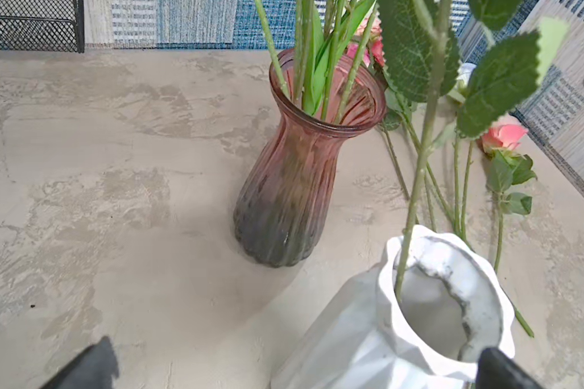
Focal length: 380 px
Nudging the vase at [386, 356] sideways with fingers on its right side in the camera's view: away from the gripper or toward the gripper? toward the gripper
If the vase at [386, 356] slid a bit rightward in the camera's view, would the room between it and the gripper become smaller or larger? larger
